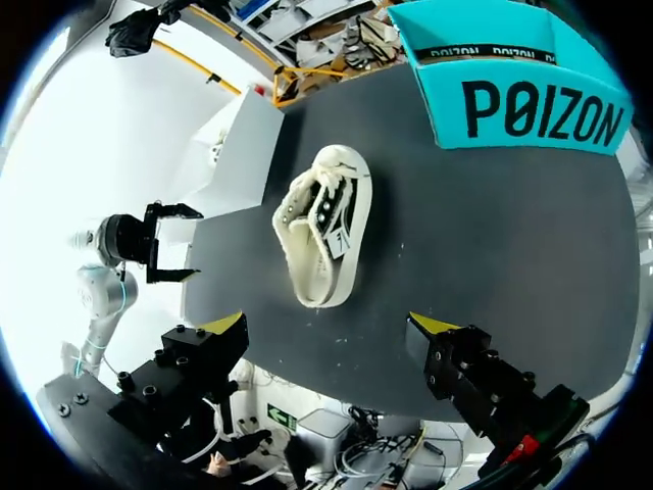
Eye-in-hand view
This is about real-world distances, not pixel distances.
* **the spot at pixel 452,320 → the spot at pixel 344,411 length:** 100 cm
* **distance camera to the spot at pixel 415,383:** 23 cm
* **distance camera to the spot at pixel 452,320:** 22 cm
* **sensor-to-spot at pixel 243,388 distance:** 138 cm
